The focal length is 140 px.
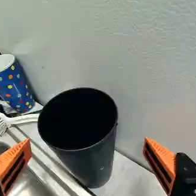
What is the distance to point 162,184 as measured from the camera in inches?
5.36

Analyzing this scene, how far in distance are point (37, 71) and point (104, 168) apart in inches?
9.70

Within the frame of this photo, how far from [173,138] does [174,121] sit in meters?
0.029

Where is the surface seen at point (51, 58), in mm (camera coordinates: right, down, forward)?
(-79, -67, 242)

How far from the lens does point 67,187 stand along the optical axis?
0.249 m

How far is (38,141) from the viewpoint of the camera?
1.060 ft

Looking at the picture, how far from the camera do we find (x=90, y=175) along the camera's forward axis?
0.185 metres

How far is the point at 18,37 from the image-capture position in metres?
0.270

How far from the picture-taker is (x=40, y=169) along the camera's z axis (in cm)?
27.8

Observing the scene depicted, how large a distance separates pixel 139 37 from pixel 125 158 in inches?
8.94

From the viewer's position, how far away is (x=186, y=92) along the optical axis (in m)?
0.139

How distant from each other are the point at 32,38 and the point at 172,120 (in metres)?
0.244

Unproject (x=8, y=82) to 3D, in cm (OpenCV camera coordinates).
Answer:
(-20.8, -3.7, 31.9)

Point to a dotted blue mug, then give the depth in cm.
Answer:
(12, 85), 32.9 cm

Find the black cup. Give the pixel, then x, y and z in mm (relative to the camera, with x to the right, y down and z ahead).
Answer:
(88, 165), at (-11, 77, 156)

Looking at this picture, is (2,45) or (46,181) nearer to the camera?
(46,181)

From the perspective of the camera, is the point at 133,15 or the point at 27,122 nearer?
the point at 133,15

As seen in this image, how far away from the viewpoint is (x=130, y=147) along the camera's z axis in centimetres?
25.7

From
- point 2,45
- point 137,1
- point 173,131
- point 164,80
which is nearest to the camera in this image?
point 137,1

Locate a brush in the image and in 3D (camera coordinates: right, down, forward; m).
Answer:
(21, 119), at (-0.197, 0.056, 0.350)
